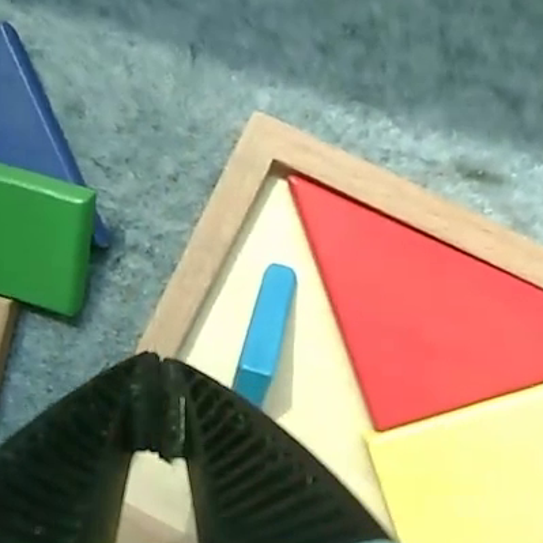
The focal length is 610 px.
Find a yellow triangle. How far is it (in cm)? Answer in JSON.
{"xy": [485, 475], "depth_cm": 15.0}
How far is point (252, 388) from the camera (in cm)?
14.4
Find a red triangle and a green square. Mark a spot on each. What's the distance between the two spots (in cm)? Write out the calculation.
Red triangle: pixel (430, 298), depth ~ 15.1 cm
Green square: pixel (23, 236), depth ~ 15.6 cm
Difference in the image plane ~ 10.2 cm
Depth difference = 15.6 - 15.1 = 0.5 cm
Total distance = sqrt(difference in the image plane**2 + depth difference**2) = sqrt(10.2**2 + 0.5**2) = 10.2 cm
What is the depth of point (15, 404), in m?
0.175
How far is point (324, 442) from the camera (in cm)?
16.1
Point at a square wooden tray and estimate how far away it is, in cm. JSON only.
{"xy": [199, 242], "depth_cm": 15.8}
